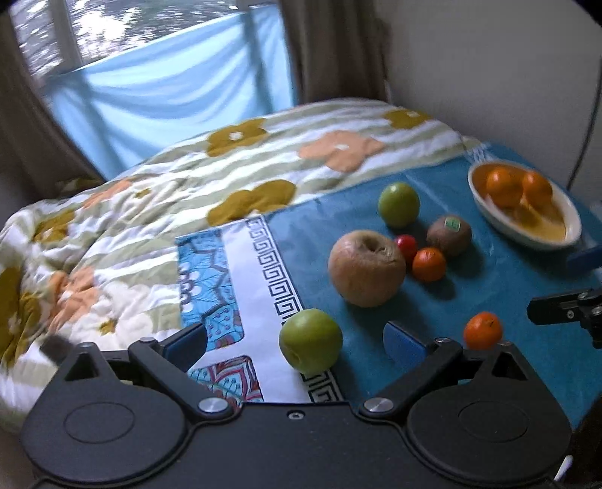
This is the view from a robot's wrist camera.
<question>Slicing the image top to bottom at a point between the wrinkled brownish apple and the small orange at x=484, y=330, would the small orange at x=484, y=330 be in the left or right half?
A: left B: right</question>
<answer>B</answer>
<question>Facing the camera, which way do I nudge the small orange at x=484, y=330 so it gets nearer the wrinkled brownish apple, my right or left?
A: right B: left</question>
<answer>A</answer>
